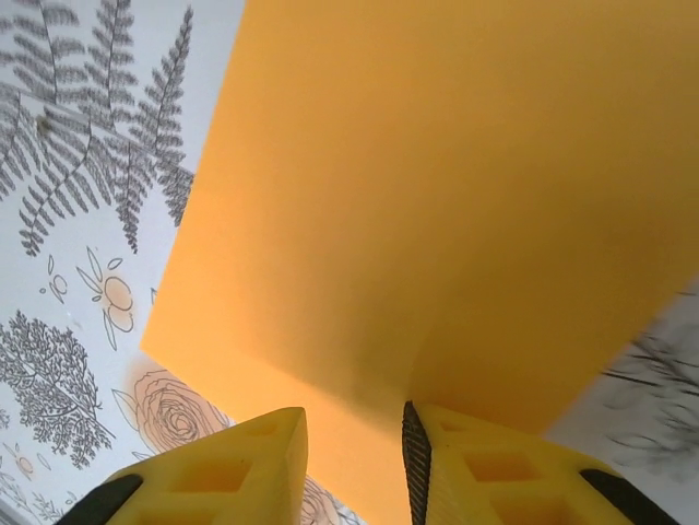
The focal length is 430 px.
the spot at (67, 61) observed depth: 10 centimetres
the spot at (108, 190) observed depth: 11 centimetres
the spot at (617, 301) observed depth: 8 centimetres
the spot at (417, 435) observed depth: 8 centimetres
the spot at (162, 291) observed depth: 12 centimetres
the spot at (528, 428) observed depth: 9 centimetres
